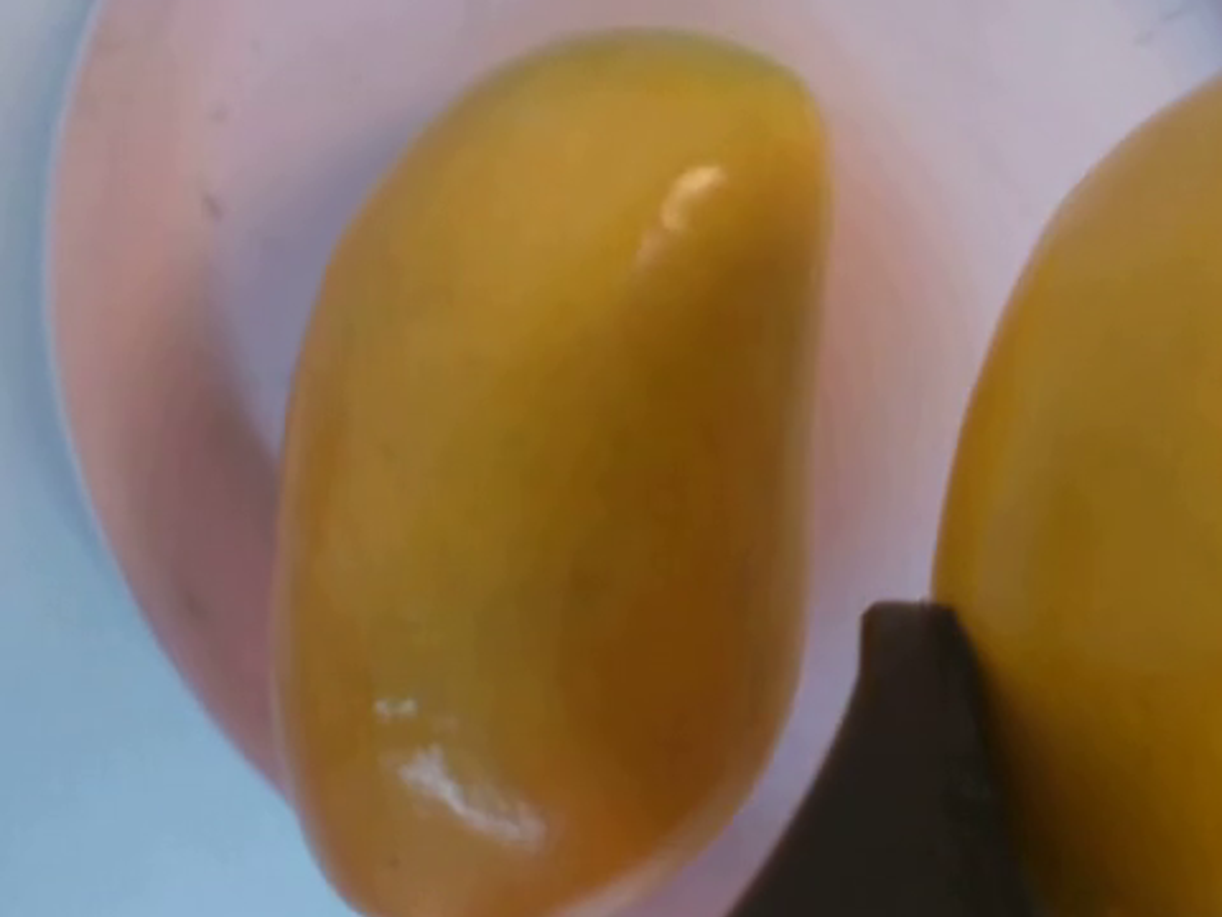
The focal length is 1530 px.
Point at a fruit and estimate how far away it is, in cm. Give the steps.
Location: (540, 528)
Opposite edges: (283, 468), (801, 501)
Apparent size = √((801 − 283)² + (501 − 468)²) = 519 px
Real size ≈ 6.3 cm
Distance = focal length × real size ÷ apparent size = 1530 × 6.3 ÷ 519 = 18.6 cm
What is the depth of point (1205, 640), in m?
0.092
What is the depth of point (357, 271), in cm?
17.5
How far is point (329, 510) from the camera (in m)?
0.181
